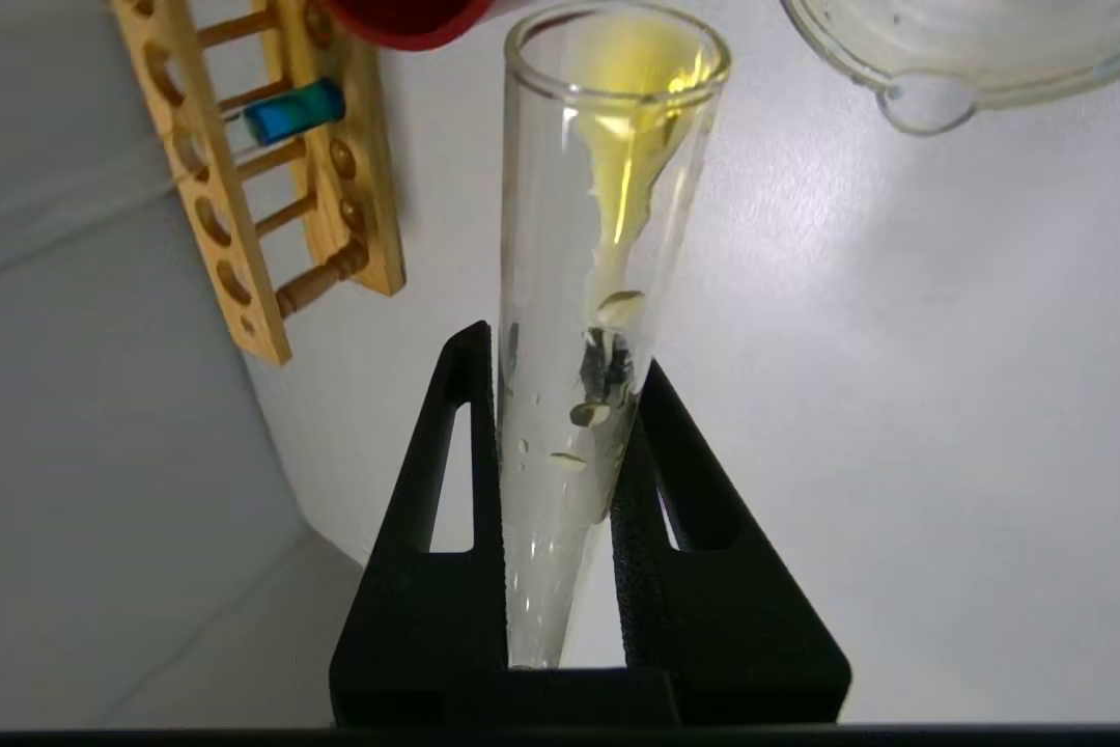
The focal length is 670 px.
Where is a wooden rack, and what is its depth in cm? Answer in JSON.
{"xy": [336, 157], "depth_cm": 32.4}
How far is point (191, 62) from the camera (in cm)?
22.5
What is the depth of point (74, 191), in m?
0.426
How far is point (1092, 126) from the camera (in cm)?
15.4
